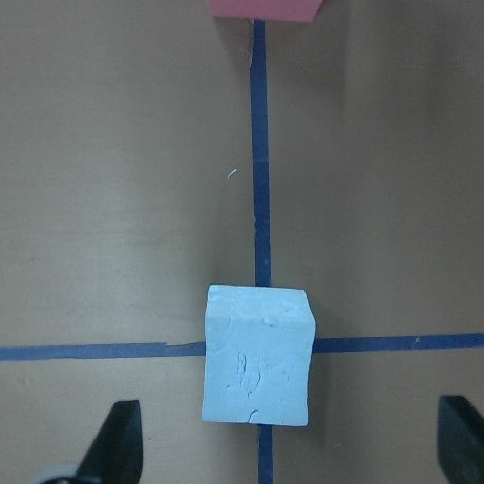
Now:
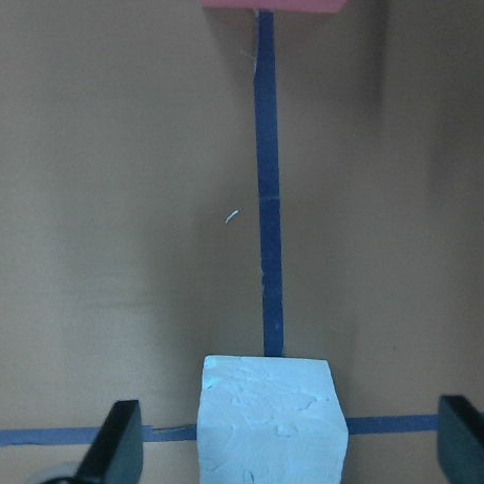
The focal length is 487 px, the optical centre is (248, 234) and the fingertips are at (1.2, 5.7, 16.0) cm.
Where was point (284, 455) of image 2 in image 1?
[268, 341]
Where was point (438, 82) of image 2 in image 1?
[386, 75]
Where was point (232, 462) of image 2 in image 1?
[230, 345]
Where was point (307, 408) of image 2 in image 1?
[286, 312]
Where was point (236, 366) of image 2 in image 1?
[234, 291]
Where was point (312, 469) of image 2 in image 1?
[289, 352]
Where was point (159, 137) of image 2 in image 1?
[178, 111]
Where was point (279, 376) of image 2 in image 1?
[266, 296]
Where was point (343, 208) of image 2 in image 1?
[316, 170]
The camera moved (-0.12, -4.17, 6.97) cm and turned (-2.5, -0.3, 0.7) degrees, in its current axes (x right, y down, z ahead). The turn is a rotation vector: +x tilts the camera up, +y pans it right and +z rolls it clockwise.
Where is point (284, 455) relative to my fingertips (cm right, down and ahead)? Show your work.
Same point in image 1: (268, 341)
Lens distortion: small
Without the rotation = (268, 341) rotated by (2.5, 0.3, -0.7) degrees = (272, 319)
Shift in y = 319 - 455 = -136 px
Pixels from centre = 319 - 234 = 85 px
Depth = (focal length × move down - pixels from centre × move ahead) / shift = (487 × (-4.17) - 85 × 6.97) / (-136) = (-2030.79 - 592.45) / (-136) = -2623.24 / (-136) = 19.3 cm
Right of the camera = (x - centre x) × depth / focal length = (284 - 248) × 19.3 / 487 = 1.4 cm
Down from the camera = (y - centre y) × depth / focal length = (455 - 234) × 19.3 / 487 = 8.8 cm
From the fingertips = (right, down, depth) - fingertips = (1.4, 8.8, 19.3) - (1.2, 5.7, 16.0) = (0.2, 3.1, 3.3) cm
Would the fingertips close on that exact spot? no
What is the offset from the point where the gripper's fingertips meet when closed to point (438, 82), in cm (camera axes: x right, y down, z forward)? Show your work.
Same point in image 1: (386, 75)
Lens distortion: small
Without the rotation = (386, 75) rotated by (2.5, 0.3, -0.7) degrees = (389, 49)
Shift in x = 389 - 438 = -49 px
Pixels from centre = 389 - 248 = 141 px
Depth = (focal length × move right - pixels from centre × move ahead) / shift = (487 × (-0.12) - 141 × 6.97) / (-49) = (-58.44 - 982.77) / (-49) = -1041.21 / (-49) = 21.2 cm
Right of the camera = (x - centre x) × depth / focal length = (438 - 248) × 21.2 / 487 = 8.3 cm
Down from the camera = (y - centre y) × depth / focal length = (82 - 234) × 21.2 / 487 = -6.6 cm
From the fingertips = (right, down, depth) - fingertips = (8.3, -6.6, 21.2) - (1.2, 5.7, 16.0) = (7.1, -12.3, 5.2) cm
Would the fingertips close on that exact spot? no
